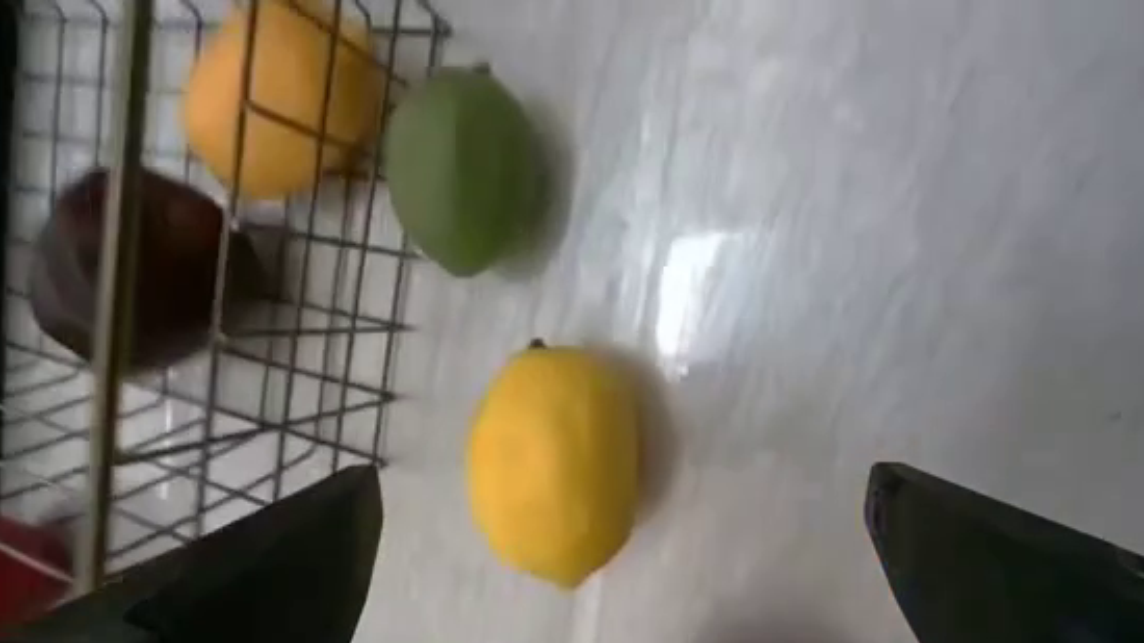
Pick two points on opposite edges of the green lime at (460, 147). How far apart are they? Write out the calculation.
Physical size ≈ 5.6 cm
Edge pixels: (435, 70), (500, 266)
Size in pixels = √((500 − 435)² + (266 − 70)²) = 206 px
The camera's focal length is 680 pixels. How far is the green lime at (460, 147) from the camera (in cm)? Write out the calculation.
Distance = focal length × physical size ÷ size in pixels = 680 × 5.6 ÷ 206 = 18.5 cm
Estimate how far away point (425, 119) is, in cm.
18.3
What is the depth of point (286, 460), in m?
0.267
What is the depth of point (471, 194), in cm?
17.9
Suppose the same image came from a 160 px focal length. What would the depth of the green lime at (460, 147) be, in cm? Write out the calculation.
Distance = focal length × physical size ÷ size in pixels = 160 × 5.6 ÷ 206 = 4.3 cm
